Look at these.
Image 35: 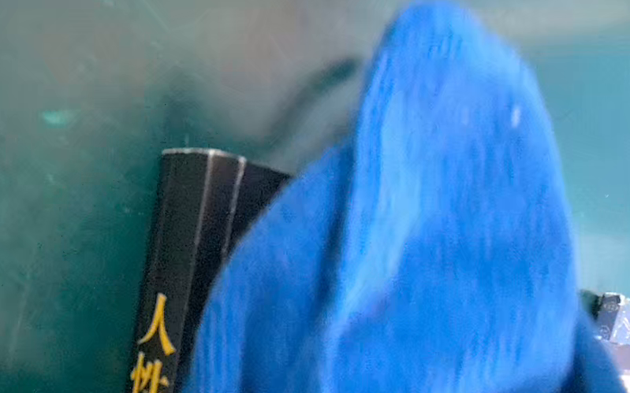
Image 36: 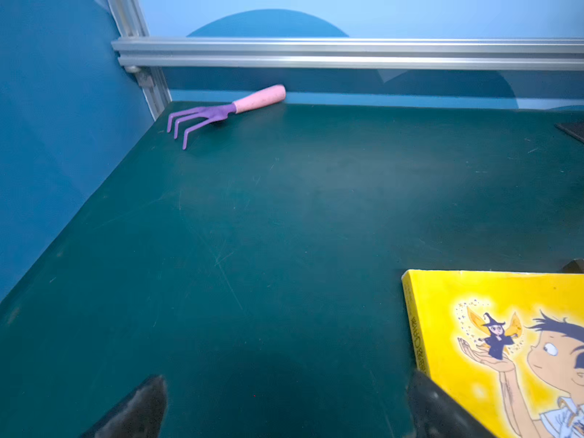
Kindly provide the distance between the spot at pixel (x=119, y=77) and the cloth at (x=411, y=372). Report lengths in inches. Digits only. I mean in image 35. 2.4
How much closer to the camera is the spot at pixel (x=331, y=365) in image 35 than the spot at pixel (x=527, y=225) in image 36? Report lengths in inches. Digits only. 6.6
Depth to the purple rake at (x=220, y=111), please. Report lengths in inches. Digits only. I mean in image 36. 14.6
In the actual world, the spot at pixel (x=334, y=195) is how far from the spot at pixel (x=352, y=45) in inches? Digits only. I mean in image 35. 2.3
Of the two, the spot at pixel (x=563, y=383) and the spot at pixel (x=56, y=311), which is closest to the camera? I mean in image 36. spot at pixel (x=563, y=383)
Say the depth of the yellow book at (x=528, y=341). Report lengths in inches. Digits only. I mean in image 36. 6.5
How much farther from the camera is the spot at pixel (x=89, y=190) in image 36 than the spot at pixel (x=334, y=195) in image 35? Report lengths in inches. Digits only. 10.0
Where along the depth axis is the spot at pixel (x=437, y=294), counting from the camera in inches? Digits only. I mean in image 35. 3.5
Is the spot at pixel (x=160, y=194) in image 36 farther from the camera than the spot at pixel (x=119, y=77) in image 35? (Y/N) Y.
